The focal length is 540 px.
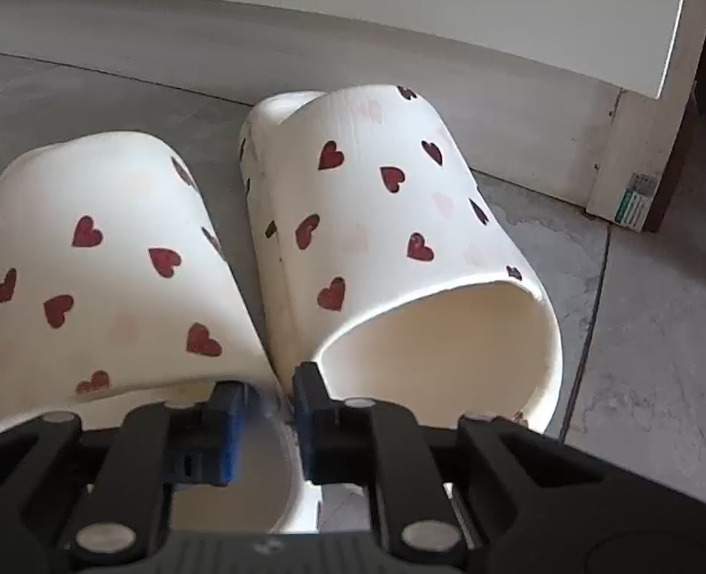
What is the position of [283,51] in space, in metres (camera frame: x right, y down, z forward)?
(-0.041, -0.149, 0.328)

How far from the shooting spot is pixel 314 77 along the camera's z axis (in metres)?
0.333

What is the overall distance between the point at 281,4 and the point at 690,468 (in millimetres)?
311

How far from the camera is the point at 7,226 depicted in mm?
127

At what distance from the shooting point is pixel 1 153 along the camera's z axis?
1.054ft

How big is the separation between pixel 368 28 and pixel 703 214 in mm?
244

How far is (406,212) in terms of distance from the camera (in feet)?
0.527

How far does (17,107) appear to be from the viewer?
373 millimetres

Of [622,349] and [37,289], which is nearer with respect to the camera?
[37,289]

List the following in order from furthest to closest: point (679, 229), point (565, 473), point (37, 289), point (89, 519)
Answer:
point (679, 229) → point (37, 289) → point (565, 473) → point (89, 519)

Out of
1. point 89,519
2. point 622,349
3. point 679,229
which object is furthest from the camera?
point 679,229

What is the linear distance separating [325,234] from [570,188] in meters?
0.200

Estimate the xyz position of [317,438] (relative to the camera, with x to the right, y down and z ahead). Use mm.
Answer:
(-6, 26, 94)

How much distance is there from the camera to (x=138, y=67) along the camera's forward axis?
39.6 cm

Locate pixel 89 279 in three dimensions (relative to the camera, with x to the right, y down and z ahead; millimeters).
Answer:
(-63, -1, 122)

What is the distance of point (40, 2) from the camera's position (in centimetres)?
39.2

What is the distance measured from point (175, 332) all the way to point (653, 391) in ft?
0.657

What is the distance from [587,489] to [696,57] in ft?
0.804

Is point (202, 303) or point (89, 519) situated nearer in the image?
point (89, 519)

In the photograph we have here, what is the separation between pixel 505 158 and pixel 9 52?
0.503 metres

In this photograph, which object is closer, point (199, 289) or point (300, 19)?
point (199, 289)

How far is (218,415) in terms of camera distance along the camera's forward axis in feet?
0.324

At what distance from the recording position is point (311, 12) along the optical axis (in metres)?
0.298
